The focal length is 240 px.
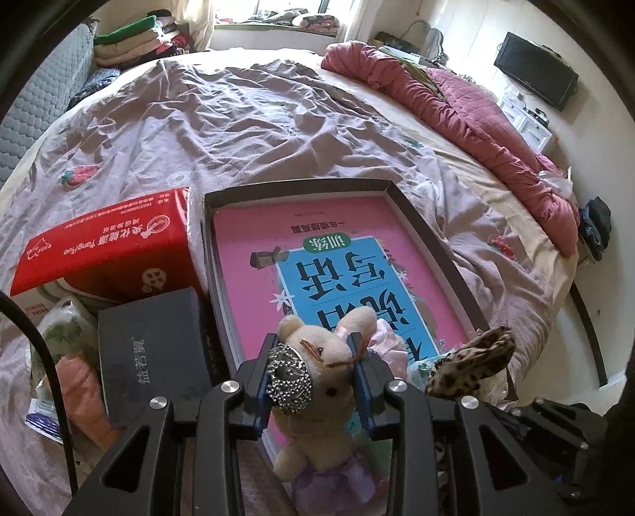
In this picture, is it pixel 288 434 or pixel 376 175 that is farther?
pixel 376 175

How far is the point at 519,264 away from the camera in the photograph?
31.3 centimetres

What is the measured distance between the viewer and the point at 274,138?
0.326m

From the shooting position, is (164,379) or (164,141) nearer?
(164,379)

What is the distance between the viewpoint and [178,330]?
0.118m

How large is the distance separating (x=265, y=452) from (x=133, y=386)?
0.276 ft

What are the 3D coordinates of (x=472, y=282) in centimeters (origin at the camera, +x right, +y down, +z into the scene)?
(18.0, 0.6, 23.8)

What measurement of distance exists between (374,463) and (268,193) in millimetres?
250

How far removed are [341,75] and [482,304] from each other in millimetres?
1067

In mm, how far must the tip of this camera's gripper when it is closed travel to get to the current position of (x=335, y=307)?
78

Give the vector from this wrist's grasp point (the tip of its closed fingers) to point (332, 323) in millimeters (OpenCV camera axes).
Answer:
(15, 3, 67)

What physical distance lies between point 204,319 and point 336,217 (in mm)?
181

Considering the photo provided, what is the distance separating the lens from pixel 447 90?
0.659m

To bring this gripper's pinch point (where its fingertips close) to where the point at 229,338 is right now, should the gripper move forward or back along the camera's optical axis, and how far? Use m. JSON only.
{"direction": "forward", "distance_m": 0.031}

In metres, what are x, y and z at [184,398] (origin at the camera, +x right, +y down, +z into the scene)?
(-0.067, 0.062, 0.101)

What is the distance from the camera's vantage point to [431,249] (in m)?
0.251

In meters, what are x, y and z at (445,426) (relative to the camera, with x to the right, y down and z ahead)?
(0.044, 0.050, 0.062)

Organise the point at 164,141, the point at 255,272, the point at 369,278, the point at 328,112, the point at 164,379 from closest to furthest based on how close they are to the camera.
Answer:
the point at 164,379
the point at 255,272
the point at 369,278
the point at 164,141
the point at 328,112

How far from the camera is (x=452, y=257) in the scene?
0.273 meters

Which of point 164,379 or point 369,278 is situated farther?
point 369,278

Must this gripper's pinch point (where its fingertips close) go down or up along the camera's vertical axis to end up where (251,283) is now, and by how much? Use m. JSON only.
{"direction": "up", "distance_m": 0.030}

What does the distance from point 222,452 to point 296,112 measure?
523 millimetres

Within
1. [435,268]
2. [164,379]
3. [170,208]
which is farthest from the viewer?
[435,268]

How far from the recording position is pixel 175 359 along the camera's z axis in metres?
0.110

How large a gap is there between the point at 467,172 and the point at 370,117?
0.904 ft

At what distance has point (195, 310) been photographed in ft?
0.414

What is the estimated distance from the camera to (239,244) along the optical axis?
0.703 ft
